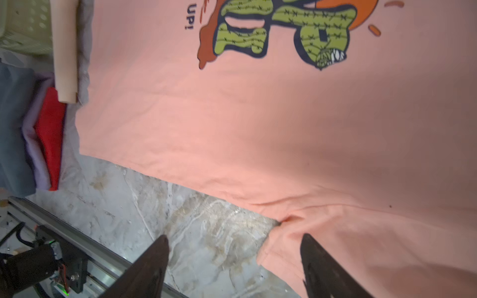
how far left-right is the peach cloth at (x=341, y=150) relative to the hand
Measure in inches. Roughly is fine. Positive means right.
4
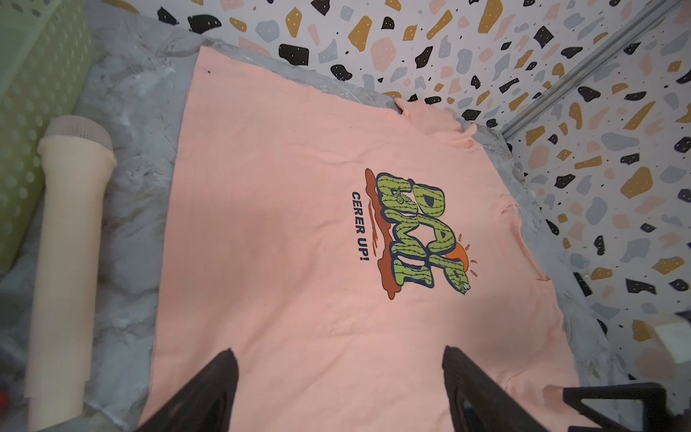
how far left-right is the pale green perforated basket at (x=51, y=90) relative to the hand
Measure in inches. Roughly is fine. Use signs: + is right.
-10
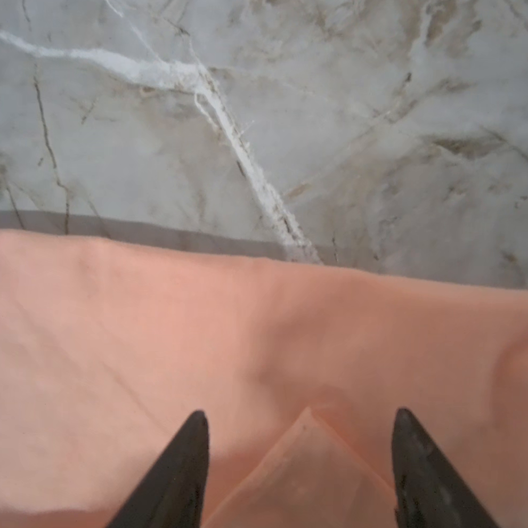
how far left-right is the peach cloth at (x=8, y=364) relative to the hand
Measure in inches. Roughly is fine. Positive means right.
-4
